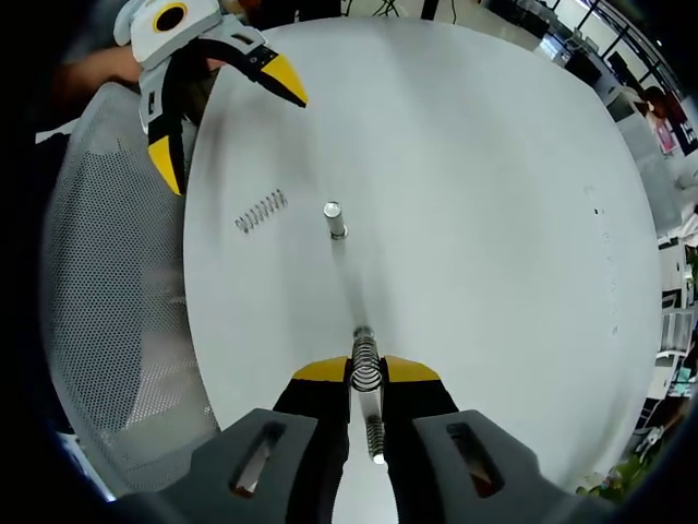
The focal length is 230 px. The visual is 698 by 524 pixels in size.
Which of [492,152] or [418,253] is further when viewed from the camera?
[492,152]

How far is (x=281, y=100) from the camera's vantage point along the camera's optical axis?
231 mm

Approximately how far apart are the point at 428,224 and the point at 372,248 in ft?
0.189

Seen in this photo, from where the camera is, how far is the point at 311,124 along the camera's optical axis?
0.734 ft

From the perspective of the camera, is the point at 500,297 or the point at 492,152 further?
the point at 492,152

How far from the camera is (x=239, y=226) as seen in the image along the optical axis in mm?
202

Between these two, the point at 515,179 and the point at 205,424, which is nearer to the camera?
the point at 205,424

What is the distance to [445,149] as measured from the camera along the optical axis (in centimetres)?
22.3

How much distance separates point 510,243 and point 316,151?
0.226 m

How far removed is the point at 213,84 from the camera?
9.46 inches

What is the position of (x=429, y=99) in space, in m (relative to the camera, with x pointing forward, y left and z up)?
(0.237, -0.091, 0.202)

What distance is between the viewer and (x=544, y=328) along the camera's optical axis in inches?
7.58

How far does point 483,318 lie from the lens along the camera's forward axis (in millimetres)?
194

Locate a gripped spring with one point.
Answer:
(370,377)

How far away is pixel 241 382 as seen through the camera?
0.178m

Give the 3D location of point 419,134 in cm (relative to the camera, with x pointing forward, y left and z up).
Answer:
(22.5, -6.8, 13.6)

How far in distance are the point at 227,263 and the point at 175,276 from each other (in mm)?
89

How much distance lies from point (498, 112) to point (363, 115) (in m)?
0.205
